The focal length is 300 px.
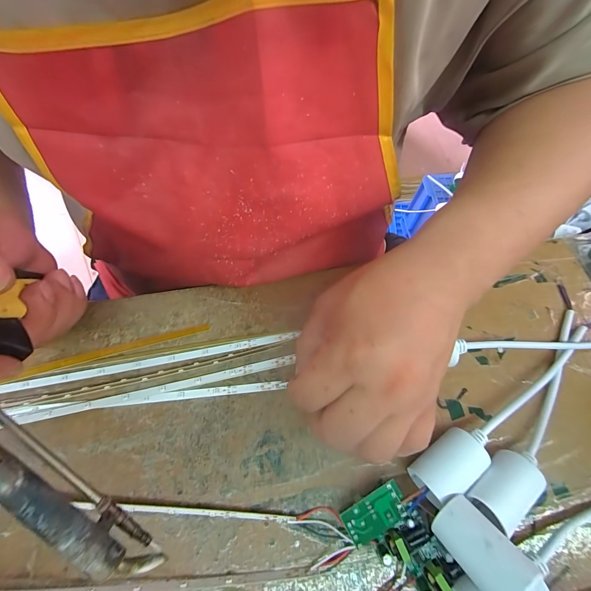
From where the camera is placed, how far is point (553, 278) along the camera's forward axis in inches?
10.46

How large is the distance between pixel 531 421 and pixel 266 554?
0.201 meters

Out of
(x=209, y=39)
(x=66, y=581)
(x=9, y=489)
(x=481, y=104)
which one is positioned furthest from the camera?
(x=481, y=104)

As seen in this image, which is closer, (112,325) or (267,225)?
(267,225)

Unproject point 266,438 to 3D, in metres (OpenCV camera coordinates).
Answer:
(-0.021, 0.100, 0.208)

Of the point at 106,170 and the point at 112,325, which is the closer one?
the point at 106,170

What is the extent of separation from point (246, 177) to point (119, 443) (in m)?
0.196

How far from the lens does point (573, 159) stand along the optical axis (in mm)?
200

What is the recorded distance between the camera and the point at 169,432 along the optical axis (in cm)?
20.9

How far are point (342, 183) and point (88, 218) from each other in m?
0.214

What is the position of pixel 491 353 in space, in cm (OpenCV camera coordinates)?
(15.5, 4.6, 23.6)

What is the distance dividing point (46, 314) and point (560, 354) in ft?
1.201

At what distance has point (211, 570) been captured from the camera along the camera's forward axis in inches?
6.98

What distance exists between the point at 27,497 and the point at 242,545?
0.404 feet

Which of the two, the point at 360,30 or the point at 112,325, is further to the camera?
the point at 112,325

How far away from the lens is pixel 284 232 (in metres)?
0.207

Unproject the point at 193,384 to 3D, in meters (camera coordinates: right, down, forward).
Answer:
(-0.074, 0.065, 0.219)

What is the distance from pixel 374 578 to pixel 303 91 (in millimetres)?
280

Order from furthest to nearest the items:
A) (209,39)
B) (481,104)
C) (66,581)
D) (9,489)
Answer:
(481,104) → (66,581) → (209,39) → (9,489)

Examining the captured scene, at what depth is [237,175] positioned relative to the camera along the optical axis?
173mm

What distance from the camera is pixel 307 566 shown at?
0.177m

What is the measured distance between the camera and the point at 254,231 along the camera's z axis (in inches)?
7.90

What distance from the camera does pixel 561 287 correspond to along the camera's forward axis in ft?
0.859
